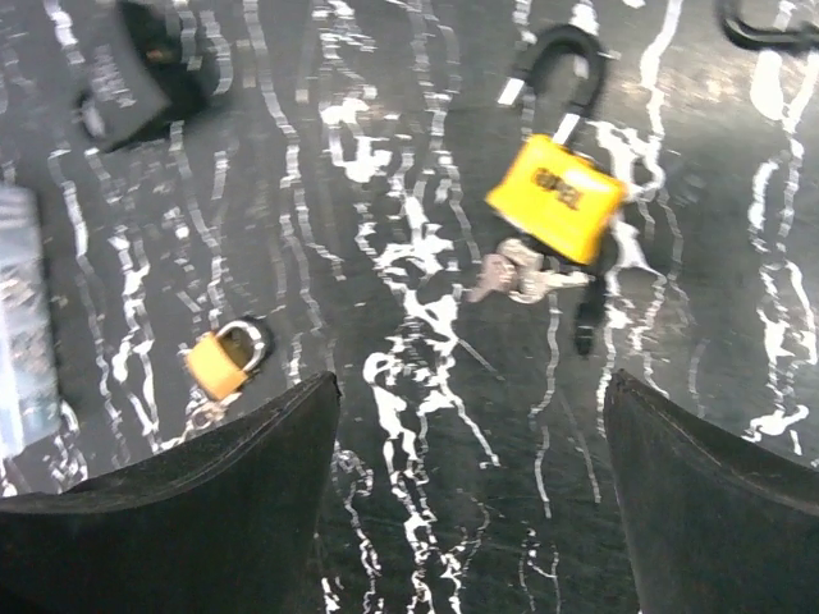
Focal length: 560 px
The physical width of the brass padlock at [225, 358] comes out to 4 cm.
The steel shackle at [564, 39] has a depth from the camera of 23 cm.
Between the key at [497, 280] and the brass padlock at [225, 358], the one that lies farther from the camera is the brass padlock.
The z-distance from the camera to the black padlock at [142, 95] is 28 cm.
